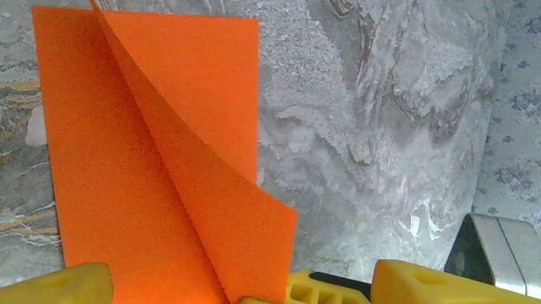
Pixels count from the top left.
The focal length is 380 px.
Question: Give the lateral move that would center the gripper on the creased orange paper sheet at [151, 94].
Answer: Left 3.0 cm.

Question: How far should I advance the hand so its fingertips are level with the creased orange paper sheet?
Answer: 5.1 cm.

